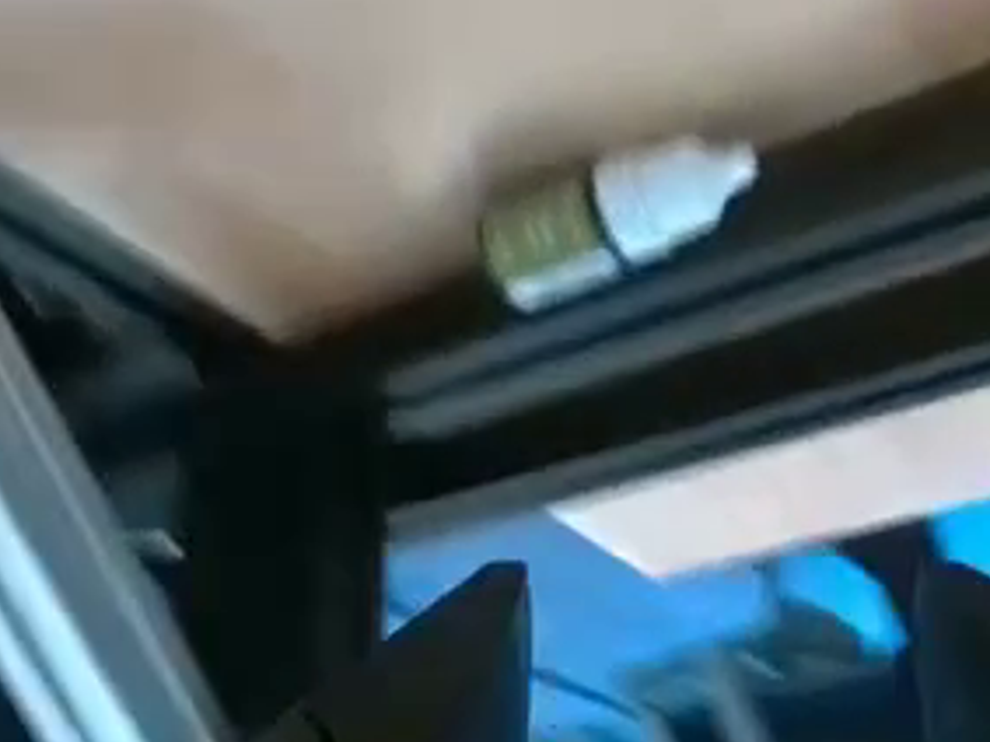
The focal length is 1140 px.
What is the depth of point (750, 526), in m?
0.35
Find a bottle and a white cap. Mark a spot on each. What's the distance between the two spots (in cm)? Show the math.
Bottle: at (592, 225), depth ≈ 19.4 cm
White cap: at (669, 187), depth ≈ 19.1 cm
Difference across the image ≈ 1.4 cm
Depth difference = 19.4 - 19.1 = 0.3 cm
Total distance = √(difference across the image² + depth difference²) = √(1.4² + 0.3²) = 1.4 cm
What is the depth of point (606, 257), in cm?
19.6
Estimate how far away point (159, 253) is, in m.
0.21
